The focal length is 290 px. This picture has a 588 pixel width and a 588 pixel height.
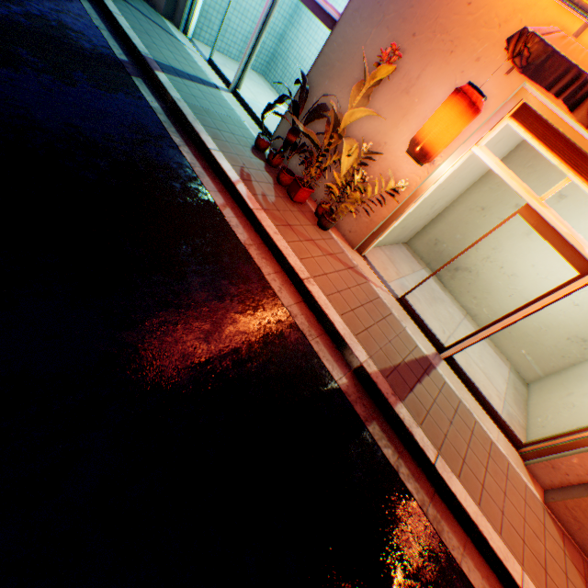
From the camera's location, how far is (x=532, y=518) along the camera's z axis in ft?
12.8

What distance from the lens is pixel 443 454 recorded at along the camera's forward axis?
364 centimetres

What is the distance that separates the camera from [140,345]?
2527mm

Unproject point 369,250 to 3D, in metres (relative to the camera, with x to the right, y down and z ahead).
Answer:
(1.61, -0.93, 6.25)

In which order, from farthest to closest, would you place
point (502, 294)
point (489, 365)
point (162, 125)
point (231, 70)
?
point (231, 70) > point (502, 294) > point (489, 365) > point (162, 125)

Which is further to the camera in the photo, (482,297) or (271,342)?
(482,297)

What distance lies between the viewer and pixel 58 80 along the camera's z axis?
13.2 ft

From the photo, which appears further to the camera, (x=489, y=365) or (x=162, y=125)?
(x=489, y=365)

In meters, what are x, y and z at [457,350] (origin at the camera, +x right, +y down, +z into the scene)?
(2.77, 0.96, 4.99)

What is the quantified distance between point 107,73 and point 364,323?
19.0 feet

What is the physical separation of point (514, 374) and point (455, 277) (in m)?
2.60

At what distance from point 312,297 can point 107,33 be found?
657 centimetres

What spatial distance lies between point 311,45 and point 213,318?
9.55 metres

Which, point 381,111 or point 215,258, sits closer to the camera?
point 215,258

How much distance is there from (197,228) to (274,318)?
1554mm

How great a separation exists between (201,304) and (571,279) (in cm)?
484

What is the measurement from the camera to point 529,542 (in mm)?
3590

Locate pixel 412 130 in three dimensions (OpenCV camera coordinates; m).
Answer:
(1.90, -2.62, 4.70)

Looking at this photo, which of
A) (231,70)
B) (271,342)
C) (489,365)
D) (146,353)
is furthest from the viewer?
(231,70)

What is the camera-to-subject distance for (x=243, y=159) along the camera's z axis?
5.34 metres

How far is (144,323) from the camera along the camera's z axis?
267 cm

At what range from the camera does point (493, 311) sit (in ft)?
23.3

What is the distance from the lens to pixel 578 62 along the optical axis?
10.9 ft
